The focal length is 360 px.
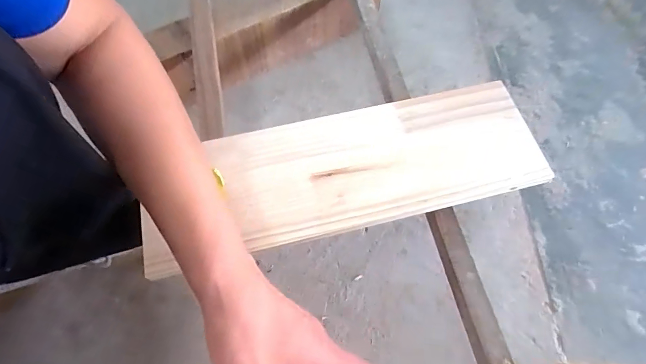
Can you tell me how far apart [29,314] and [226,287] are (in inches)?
15.25

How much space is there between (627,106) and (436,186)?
0.558 m

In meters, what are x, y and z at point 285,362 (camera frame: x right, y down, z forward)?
(-0.022, 0.105, 0.209)

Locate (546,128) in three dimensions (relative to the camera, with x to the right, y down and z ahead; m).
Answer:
(0.376, -0.090, 0.603)

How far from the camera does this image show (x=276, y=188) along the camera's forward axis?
0.338 meters

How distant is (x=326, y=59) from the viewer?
621 millimetres

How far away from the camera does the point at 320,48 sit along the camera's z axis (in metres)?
0.617

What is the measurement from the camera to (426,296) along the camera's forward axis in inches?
18.38

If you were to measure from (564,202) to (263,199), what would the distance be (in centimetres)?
47.3

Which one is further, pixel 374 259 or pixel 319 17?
pixel 319 17

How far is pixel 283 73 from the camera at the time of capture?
1.933ft

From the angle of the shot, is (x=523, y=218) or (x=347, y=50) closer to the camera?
(x=523, y=218)

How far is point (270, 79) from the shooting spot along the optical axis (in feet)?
1.889

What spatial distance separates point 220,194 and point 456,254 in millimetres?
242

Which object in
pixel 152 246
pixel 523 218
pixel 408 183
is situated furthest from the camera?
pixel 523 218

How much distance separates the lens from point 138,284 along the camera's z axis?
0.461 metres

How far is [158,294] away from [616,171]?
0.709m

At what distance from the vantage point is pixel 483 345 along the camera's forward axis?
33.5cm

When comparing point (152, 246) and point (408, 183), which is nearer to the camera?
point (152, 246)

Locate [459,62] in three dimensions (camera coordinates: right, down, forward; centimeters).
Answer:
(25.8, -22.5, 67.5)

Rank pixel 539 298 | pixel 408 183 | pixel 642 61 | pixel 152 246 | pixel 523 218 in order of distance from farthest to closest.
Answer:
pixel 642 61 → pixel 523 218 → pixel 539 298 → pixel 408 183 → pixel 152 246

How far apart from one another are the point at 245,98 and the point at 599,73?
67.6cm

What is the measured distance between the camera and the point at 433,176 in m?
0.351
